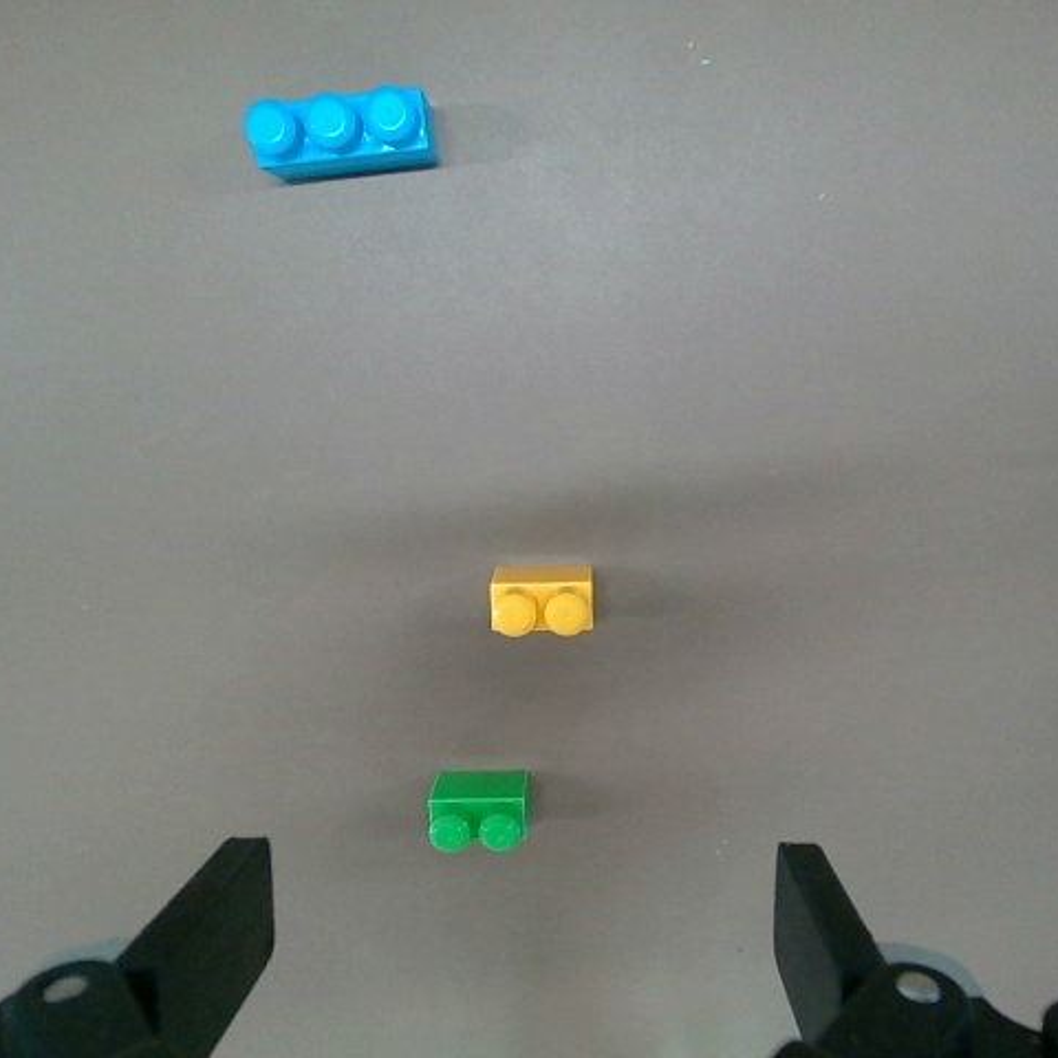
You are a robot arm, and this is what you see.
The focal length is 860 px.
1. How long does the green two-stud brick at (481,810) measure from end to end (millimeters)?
65 mm or so.
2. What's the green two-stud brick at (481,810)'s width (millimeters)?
I'd put it at 46 mm.
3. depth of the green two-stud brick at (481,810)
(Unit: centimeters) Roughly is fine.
Depth: 55 cm.
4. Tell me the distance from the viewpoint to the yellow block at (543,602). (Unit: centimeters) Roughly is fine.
52 cm, roughly.
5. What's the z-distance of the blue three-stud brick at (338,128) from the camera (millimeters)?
It's roughly 443 mm from the lens.
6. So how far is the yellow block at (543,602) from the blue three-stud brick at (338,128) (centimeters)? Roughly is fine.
It comes to 28 cm.
